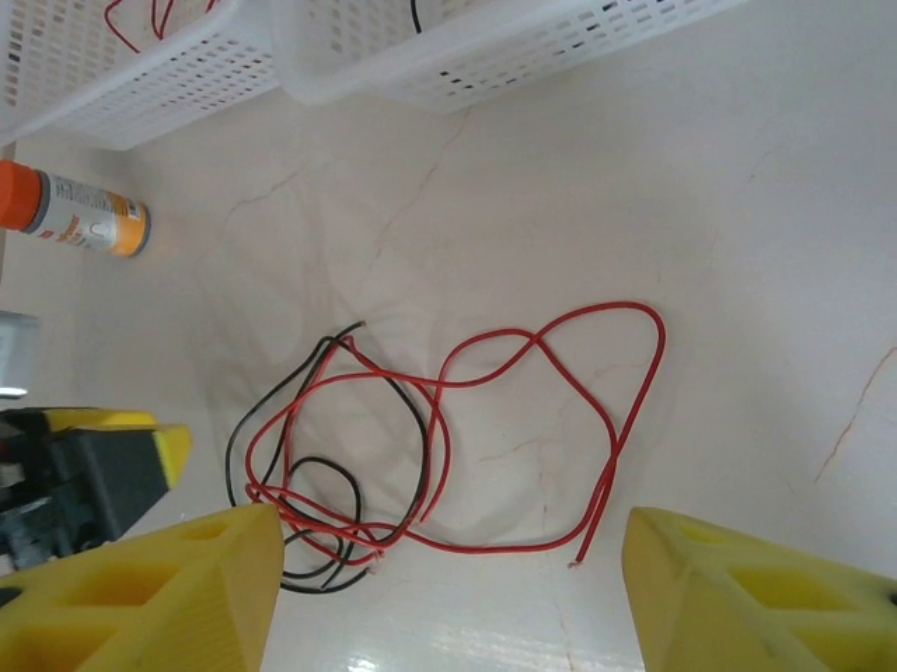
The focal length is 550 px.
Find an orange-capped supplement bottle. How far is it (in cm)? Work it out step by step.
Location: (48, 206)
Opposite edges: (62, 241), (78, 182)
Size in pixels = sqrt((78 - 62)**2 + (241 - 182)**2) = 61 px
Actual size ~ 4.9 cm
Distance = focal length * actual size / size in pixels = 550 * 4.9 / 61 = 44.2 cm
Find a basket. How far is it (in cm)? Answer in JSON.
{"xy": [478, 49], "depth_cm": 22.7}
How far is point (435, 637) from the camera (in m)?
0.310
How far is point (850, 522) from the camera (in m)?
0.223
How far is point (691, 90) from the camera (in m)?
0.274
